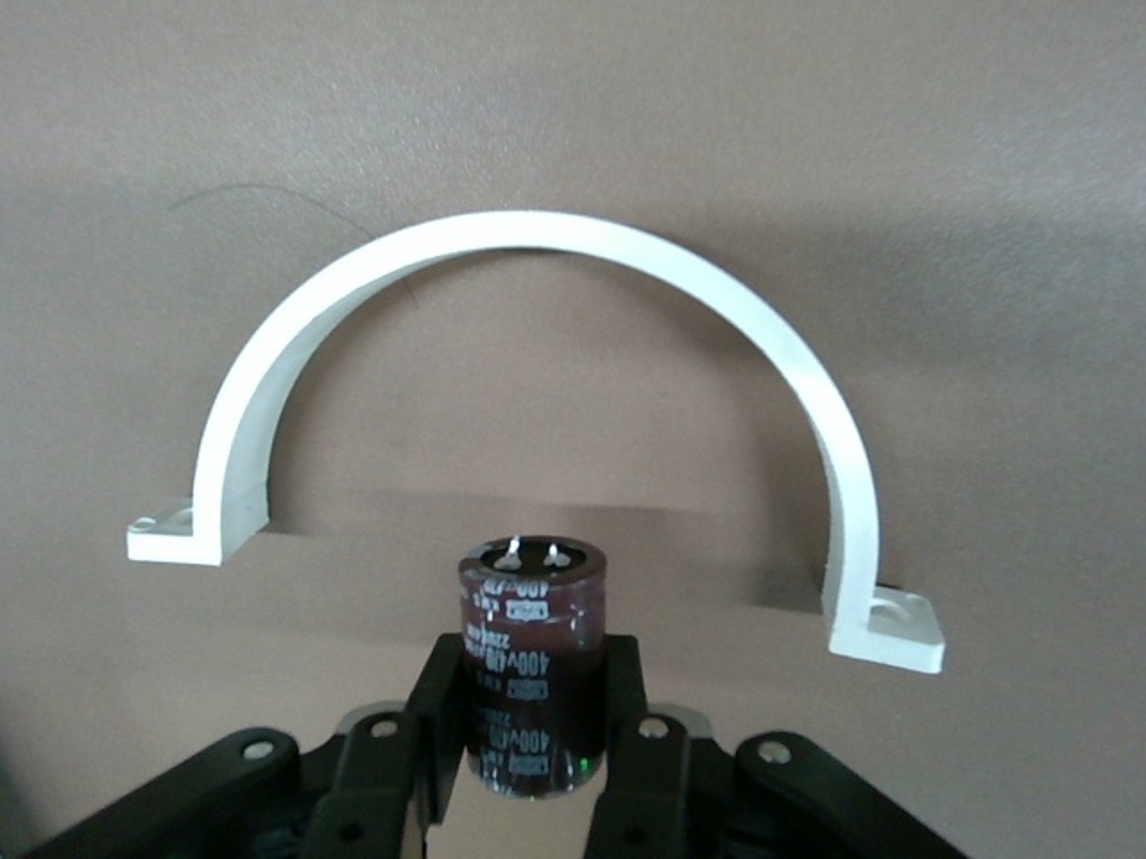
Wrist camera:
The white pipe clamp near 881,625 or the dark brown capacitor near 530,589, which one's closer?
The dark brown capacitor
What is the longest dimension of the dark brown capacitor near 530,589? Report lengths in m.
Approximately 0.051 m
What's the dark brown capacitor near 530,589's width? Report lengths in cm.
Approximately 2.7 cm
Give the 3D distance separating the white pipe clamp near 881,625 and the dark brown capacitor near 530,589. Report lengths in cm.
Approximately 8.7 cm
